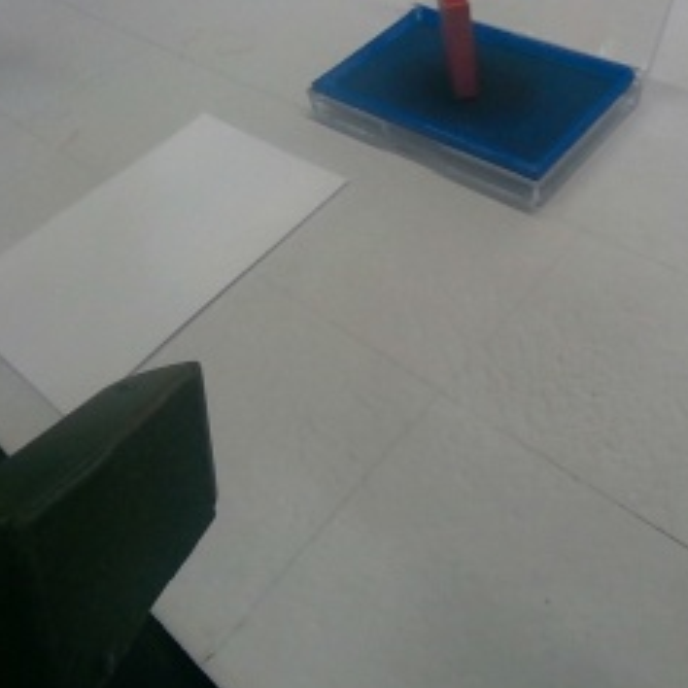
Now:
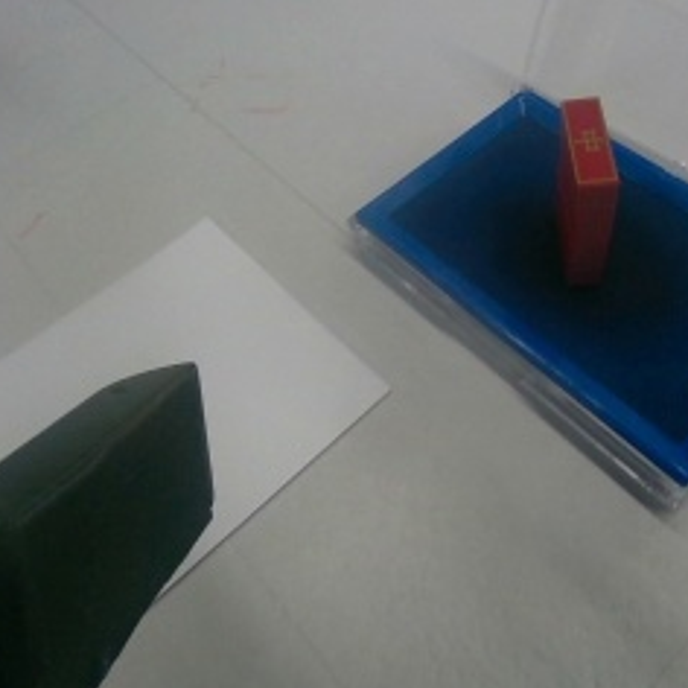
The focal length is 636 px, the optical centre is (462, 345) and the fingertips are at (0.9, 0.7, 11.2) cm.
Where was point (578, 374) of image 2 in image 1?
[467, 137]
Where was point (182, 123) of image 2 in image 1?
[174, 67]
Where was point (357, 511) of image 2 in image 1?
[334, 243]
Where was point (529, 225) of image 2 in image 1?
[428, 75]
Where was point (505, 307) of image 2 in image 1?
[418, 116]
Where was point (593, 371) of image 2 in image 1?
[477, 136]
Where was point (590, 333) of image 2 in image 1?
[473, 119]
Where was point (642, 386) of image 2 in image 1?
[508, 138]
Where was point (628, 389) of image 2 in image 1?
[499, 141]
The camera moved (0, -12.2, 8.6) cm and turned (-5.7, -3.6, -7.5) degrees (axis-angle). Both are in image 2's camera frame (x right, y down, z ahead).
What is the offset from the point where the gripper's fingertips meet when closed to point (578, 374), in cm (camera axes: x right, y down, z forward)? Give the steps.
In image 1: (467, 137)
Lens distortion: small
Corrected for the turn = (467, 137) rotated by (5.7, 3.6, 7.5) degrees = (540, 69)
Parallax in y = 69 - 374 = -305 px
Pixels from centre = 69 - 345 = -276 px
Depth = (focal length × move down - pixels from centre × move ahead) / parallax = (636 × (-12.2) - (-276) × 8.6) / (-305) = (-7759.2 - (-2373.6)) / (-305) = -5385.6 / (-305) = 17.7 cm
Right of the camera = (x - centre x) × depth / focal length = (578 - 462) × 17.7 / 636 = 3.2 cm
Down from the camera = (y - centre y) × depth / focal length = (374 - 345) × 17.7 / 636 = 0.8 cm
Offset = (right, down, depth) - fingertips = (3.2, 0.8, 17.7) - (0.9, 0.7, 11.2) = (2.3, 0.1, 6.5) cm
Between the fingers? no
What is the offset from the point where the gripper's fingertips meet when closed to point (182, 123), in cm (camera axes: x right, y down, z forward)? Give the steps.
In image 1: (174, 67)
Lens distortion: small
Corrected for the turn = (174, 67) rotated by (5.7, 3.6, 7.5) degrees = (251, -38)
Parallax in y = -38 - 123 = -161 px
Pixels from centre = -38 - 345 = -383 px
Depth = (focal length × move down - pixels from centre × move ahead) / parallax = (636 × (-12.2) - (-383) × 8.6) / (-161) = (-7759.2 - (-3293.8)) / (-161) = -4465.4 / (-161) = 27.7 cm
Right of the camera = (x - centre x) × depth / focal length = (182 - 462) × 27.7 / 636 = -12.2 cm
Down from the camera = (y - centre y) × depth / focal length = (123 - 345) × 27.7 / 636 = -9.7 cm
Offset = (right, down, depth) - fingertips = (-12.2, -9.7, 27.7) - (0.9, 0.7, 11.2) = (-13.1, -10.4, 16.5) cm
Between the fingers? no
